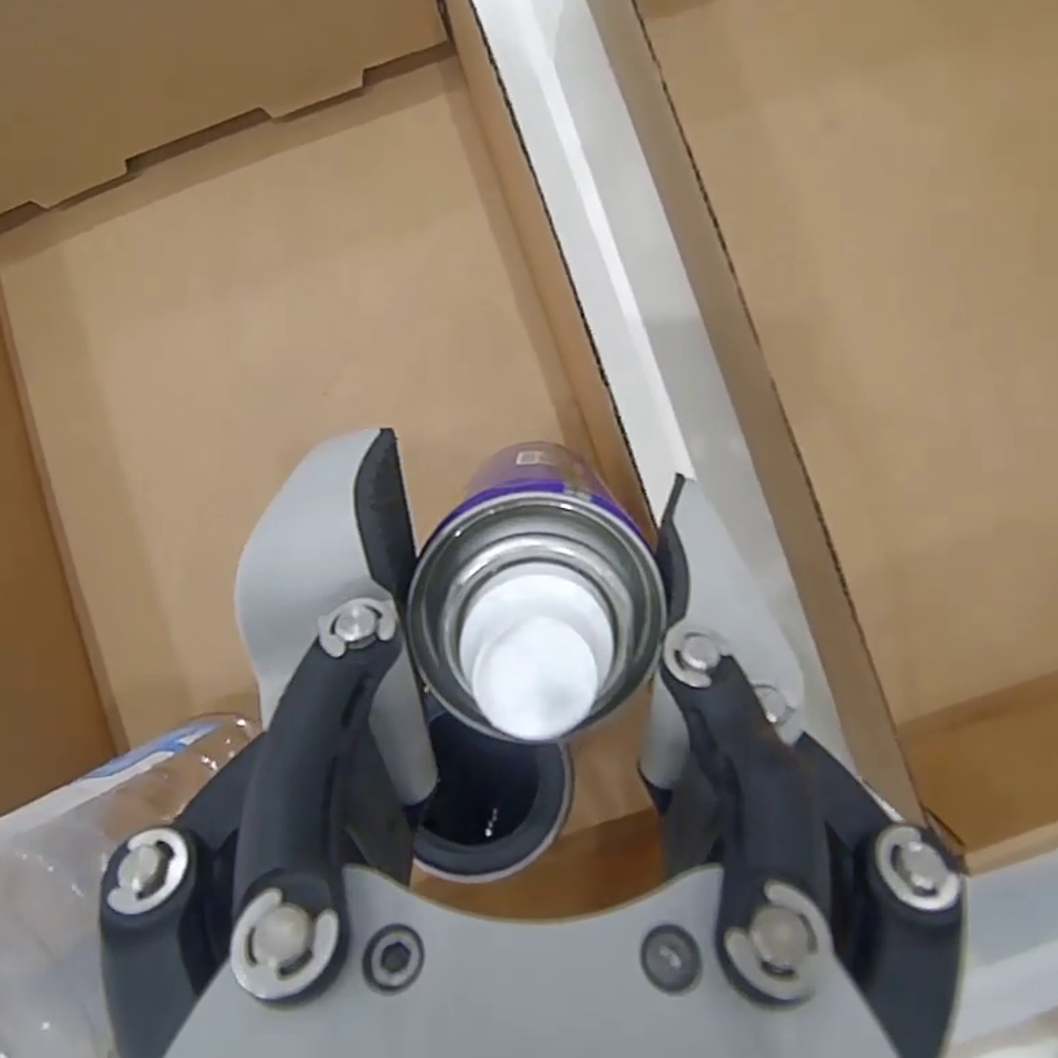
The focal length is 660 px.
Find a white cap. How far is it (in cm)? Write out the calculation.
Pixel: (537, 635)
Edges: (499, 730), (567, 571)
Size in the image = √((567 - 499)² + (730 - 571)²) = 173 px
Real size ≈ 2.6 cm
Distance from the camera = focal length × real size / size in the image = 660 × 2.6 / 173 = 9.9 cm
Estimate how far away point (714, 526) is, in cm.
12.1
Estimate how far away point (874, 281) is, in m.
0.228
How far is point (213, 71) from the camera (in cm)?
21.4
